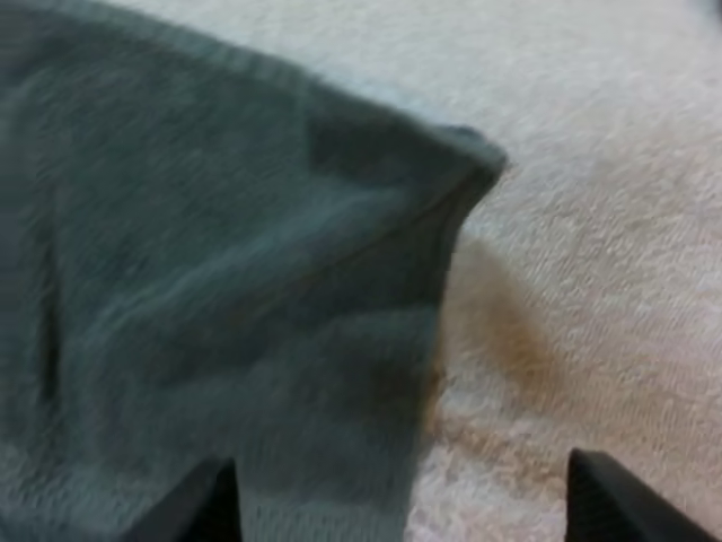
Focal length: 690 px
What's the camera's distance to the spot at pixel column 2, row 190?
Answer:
Approx. 13.3 inches.
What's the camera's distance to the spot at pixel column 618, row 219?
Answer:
Approx. 12.9 inches.
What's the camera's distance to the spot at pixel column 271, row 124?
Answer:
Approx. 13.3 inches.
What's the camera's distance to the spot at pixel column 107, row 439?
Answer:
Approx. 12.6 inches.
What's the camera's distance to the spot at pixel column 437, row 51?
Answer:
Approx. 13.5 inches.
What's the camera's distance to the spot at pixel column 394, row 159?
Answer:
Approx. 13.0 inches.
